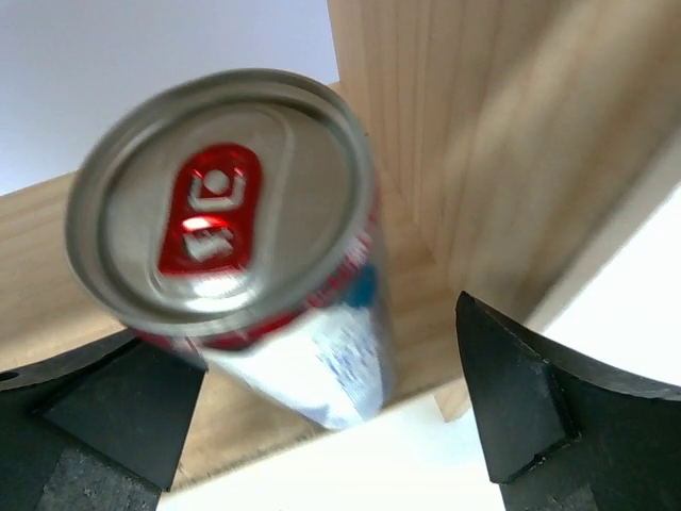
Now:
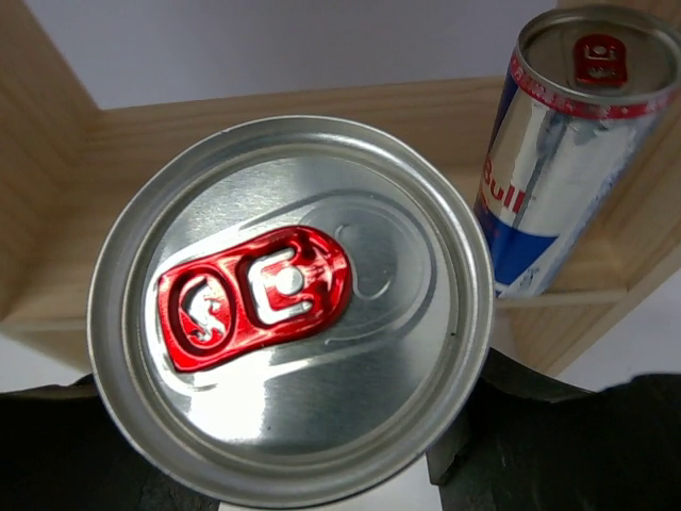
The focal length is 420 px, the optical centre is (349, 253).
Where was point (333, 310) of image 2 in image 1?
moved
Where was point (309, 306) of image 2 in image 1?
moved
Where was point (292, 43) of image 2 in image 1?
[52, 101]
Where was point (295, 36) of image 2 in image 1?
[51, 93]
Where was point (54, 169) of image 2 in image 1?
out of view
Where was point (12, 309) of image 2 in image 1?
out of view
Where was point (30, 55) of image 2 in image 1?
out of view
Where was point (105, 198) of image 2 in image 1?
out of view
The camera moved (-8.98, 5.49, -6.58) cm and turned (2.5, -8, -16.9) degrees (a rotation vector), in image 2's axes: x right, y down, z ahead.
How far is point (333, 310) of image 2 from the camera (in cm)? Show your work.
Same point in image 1: it moved, so can't triangulate
Depth ≈ 8.0 cm
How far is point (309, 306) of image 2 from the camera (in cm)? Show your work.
Same point in image 1: it moved, so can't triangulate
Depth ≈ 8.0 cm
